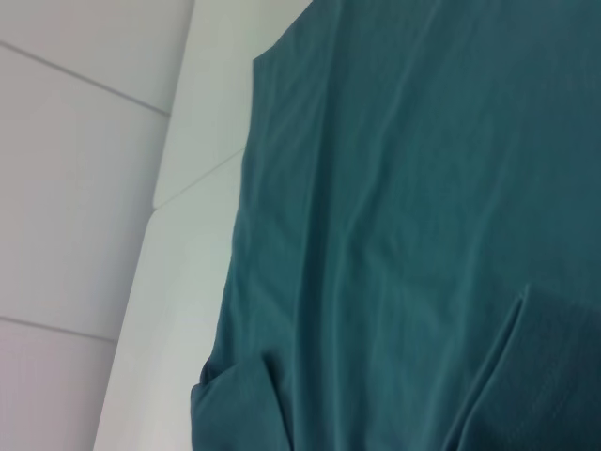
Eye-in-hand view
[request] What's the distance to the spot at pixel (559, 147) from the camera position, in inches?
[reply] 11.3 inches
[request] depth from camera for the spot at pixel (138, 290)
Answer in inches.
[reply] 34.8 inches
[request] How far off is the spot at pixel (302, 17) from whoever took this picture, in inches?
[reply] 24.4 inches
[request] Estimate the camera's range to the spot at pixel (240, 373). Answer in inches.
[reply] 19.2 inches
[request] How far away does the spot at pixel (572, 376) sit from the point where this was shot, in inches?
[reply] 9.9 inches
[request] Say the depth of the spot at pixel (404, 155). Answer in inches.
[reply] 15.4 inches
